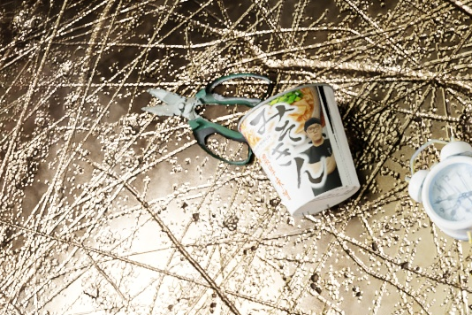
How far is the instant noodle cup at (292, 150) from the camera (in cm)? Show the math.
Edges: (279, 93), (324, 209)
Physical size across the view ~ 14.6 cm
Size in pixels = sqrt((324 - 279)**2 + (209 - 93)**2) = 124 px
Focal length ~ 810 px
Distance = focal length * physical size / size in pixels = 810 * 14.6 / 124 = 95.4 cm
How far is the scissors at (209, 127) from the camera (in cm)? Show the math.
Edges: (148, 91), (272, 91)
Physical size across the view ~ 16.6 cm
Size in pixels = 272 - 148 = 124 px
Distance = focal length * physical size / size in pixels = 810 * 16.6 / 124 = 108.4 cm
